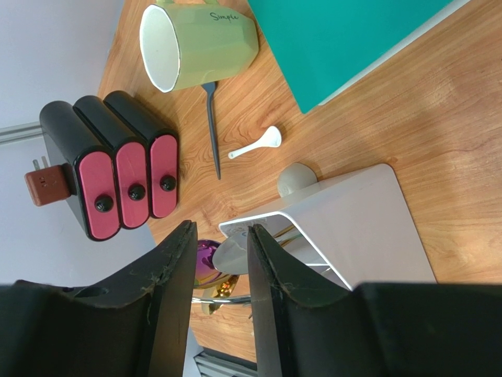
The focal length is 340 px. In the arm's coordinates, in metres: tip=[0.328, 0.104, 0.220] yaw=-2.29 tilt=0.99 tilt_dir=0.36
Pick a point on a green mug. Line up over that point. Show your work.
Green mug: pixel (201, 43)
Where the gripper would land: (437, 133)
Gap right in the image ≈ -0.187 m
Gap up in the image ≈ 0.059 m
Image right, in the arm's axes = (cos(yaw), sin(yaw)) = (cos(-2.29), sin(-2.29)) = (-0.659, -0.752)
Image up, in the arm's axes = (-sin(yaw), cos(yaw)) = (0.752, -0.659)
Move = gap right × image right + gap up × image up = -0.187 × (-0.659, -0.752) + 0.059 × (0.752, -0.659) = (0.168, 0.102) m
New position = tip + move = (0.328, 0.104) + (0.168, 0.102) = (0.496, 0.206) m
Distance to move = √(0.168² + 0.102²) = 0.197 m
Lined up before the move (within 0.02 m)? 0.197 ≥ 0.02, so no
